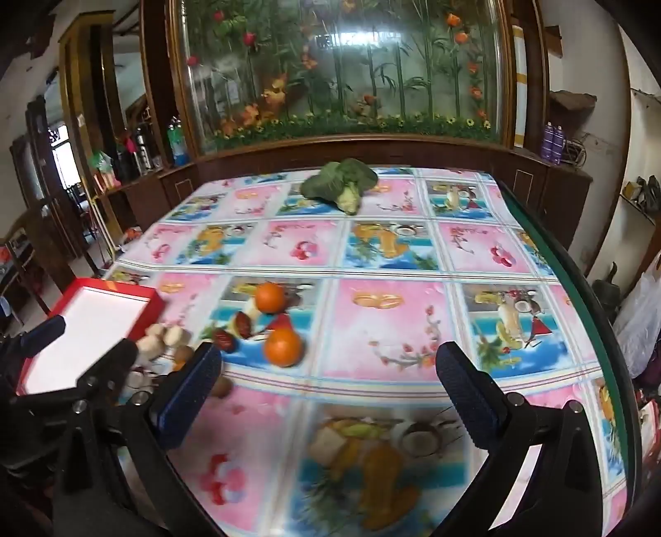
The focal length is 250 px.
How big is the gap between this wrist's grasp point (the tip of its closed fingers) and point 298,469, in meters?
0.111

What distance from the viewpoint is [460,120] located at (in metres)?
1.019

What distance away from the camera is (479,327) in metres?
0.224

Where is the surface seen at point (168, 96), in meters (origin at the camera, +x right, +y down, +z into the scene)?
(-1.037, -1.146, 1.115)

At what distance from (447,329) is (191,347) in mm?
268

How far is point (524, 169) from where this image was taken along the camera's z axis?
0.955 metres

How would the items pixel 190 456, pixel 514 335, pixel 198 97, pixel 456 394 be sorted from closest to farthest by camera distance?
pixel 456 394, pixel 190 456, pixel 514 335, pixel 198 97

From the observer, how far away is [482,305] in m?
0.245

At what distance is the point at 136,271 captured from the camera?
0.367 meters

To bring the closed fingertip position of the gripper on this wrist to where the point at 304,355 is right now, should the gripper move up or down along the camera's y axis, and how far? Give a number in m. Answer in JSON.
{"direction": "down", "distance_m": 0.041}

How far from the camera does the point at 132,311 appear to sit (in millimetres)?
280

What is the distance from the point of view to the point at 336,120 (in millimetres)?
1154

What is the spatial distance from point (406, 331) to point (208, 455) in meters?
0.214

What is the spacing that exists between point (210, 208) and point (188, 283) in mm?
270

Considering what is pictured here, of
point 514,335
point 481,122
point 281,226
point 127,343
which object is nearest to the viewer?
point 127,343

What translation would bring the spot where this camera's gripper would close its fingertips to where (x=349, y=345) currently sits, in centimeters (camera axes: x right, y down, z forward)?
(1.9, 3.1, 10.1)

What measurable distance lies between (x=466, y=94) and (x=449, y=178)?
0.971 metres

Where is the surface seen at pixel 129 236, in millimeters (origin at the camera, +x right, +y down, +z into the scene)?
(-1546, -277, 1523)

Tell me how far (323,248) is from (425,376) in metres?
0.224

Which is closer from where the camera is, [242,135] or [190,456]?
[190,456]

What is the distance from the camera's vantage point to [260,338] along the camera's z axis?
0.808 feet

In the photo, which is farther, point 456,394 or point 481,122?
point 481,122

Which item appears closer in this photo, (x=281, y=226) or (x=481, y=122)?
(x=281, y=226)

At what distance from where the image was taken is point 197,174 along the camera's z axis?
1.335 m

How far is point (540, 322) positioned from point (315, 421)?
26.2 centimetres

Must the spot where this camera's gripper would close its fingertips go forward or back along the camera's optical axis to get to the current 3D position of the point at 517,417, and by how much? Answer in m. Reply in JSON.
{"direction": "back", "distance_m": 0.077}

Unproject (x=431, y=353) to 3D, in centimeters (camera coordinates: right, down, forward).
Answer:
(9.6, 7.5, 21.2)
